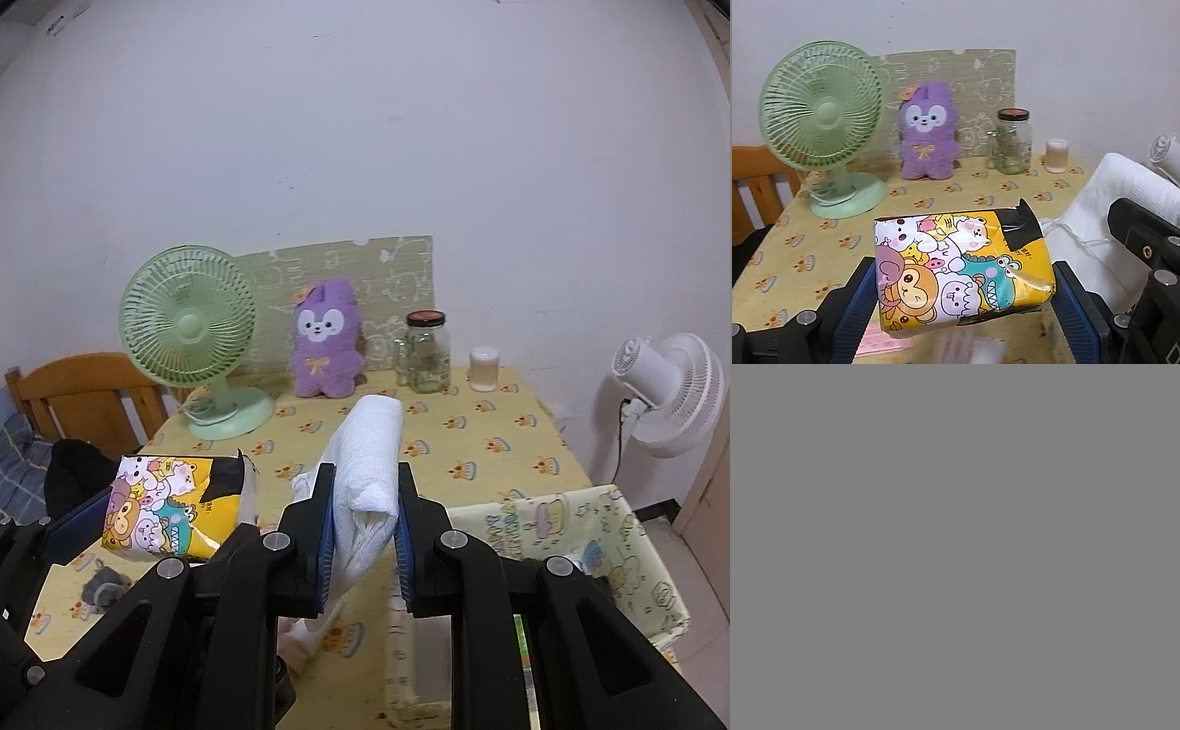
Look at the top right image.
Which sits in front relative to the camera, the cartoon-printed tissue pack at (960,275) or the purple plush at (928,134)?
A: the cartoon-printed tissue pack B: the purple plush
A
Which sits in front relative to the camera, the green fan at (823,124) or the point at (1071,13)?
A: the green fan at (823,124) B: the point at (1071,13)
A
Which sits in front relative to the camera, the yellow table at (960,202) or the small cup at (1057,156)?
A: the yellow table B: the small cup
A
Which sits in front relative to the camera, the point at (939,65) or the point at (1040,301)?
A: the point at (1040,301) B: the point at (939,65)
A
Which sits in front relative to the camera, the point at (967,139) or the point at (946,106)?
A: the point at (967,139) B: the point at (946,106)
B
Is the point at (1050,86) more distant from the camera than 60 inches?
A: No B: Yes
A
